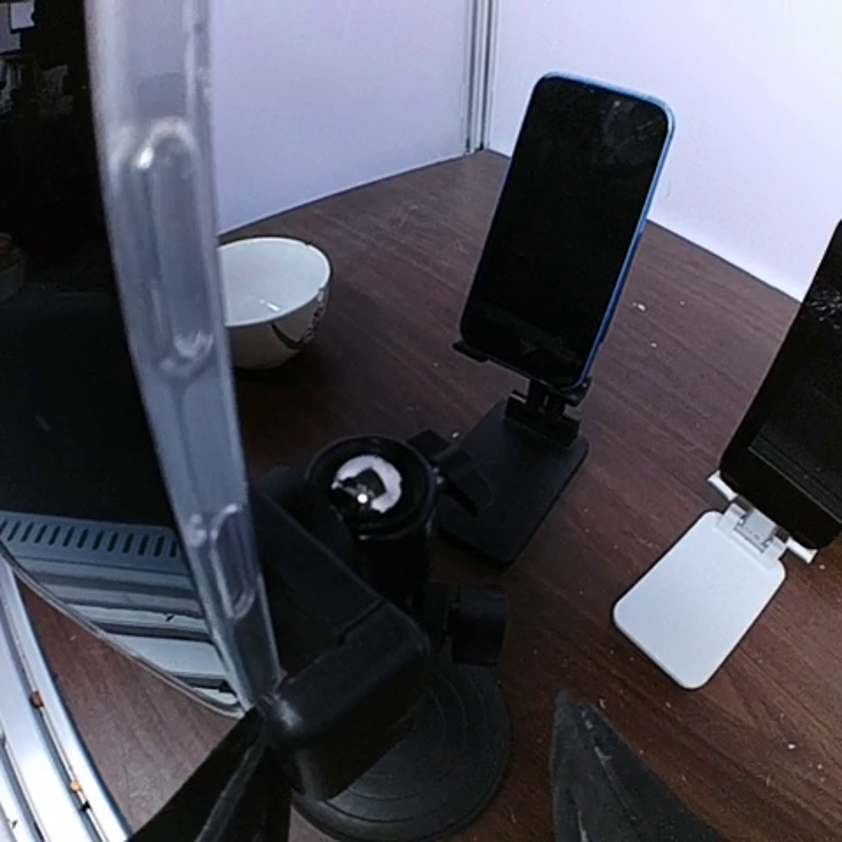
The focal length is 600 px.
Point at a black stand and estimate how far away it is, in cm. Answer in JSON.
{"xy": [527, 446], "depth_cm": 37.5}
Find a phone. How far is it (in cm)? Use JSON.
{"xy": [592, 144], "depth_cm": 24.4}
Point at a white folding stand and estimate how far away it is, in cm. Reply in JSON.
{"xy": [697, 600], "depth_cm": 29.4}
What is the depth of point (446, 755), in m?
0.24
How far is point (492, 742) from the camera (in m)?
0.24
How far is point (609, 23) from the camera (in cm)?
57.4
